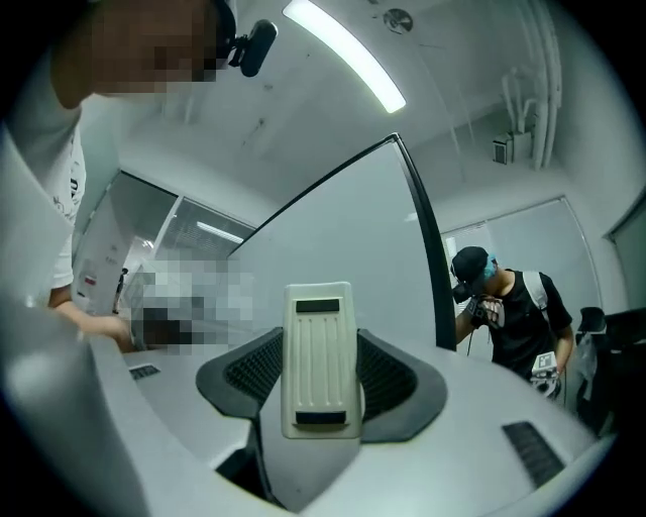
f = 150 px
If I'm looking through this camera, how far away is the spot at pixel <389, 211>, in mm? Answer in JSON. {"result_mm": 232}
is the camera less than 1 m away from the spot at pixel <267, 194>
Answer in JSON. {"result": false}
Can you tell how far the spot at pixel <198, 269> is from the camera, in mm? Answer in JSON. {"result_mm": 1427}
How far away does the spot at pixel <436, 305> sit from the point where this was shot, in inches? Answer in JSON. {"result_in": 5.8}
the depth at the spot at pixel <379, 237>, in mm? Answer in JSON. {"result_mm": 233}
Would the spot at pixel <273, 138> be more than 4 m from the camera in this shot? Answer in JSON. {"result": false}
